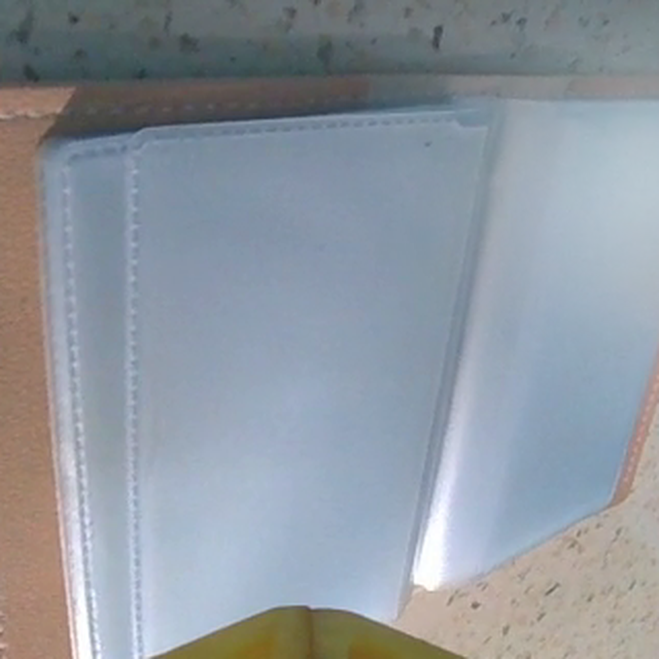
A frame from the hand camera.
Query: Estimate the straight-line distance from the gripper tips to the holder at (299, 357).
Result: ~4.0 centimetres.
